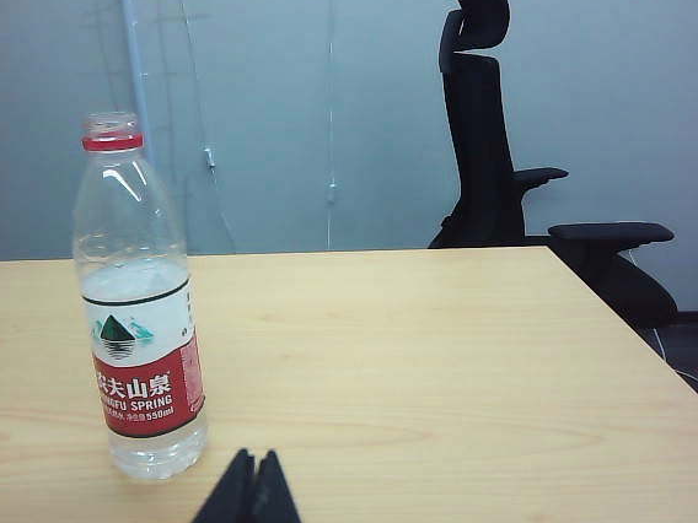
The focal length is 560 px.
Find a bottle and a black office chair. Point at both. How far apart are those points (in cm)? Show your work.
Bottle: pixel (139, 309), depth ~ 30.9 cm
Black office chair: pixel (501, 162), depth ~ 120.5 cm
Offset across the image ~ 55.5 cm
Depth offset = 120.5 - 30.9 = 89.6 cm
Distance = sqrt(offset across the image**2 + depth offset**2) = sqrt(55.5**2 + 89.6**2) = 105.4 cm
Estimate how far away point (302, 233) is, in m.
1.950
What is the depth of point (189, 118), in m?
1.866
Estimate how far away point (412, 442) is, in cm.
38.2
